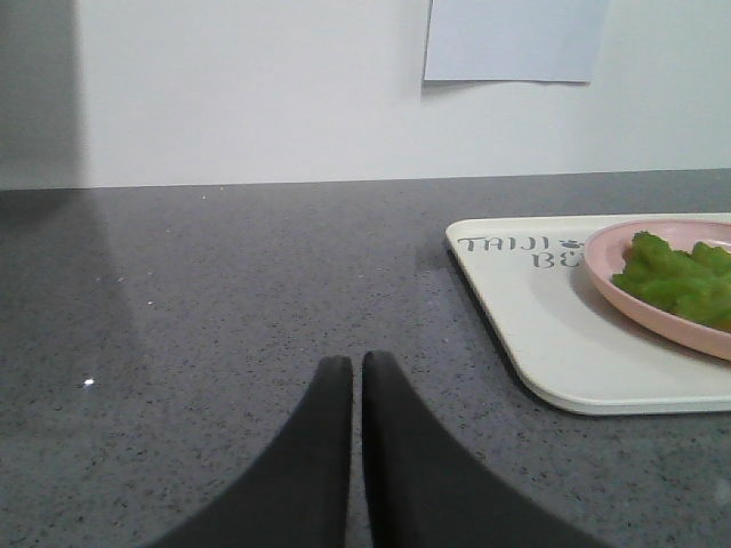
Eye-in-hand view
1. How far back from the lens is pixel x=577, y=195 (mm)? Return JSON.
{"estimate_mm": 641}
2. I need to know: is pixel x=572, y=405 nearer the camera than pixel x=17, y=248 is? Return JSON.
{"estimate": true}
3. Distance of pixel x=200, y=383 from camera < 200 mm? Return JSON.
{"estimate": false}
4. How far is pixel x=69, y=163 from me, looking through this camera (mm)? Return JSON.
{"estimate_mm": 680}
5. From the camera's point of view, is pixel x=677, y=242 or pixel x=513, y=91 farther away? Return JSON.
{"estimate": "pixel x=513, y=91"}
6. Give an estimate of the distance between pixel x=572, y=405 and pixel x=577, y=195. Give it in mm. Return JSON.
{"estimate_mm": 404}
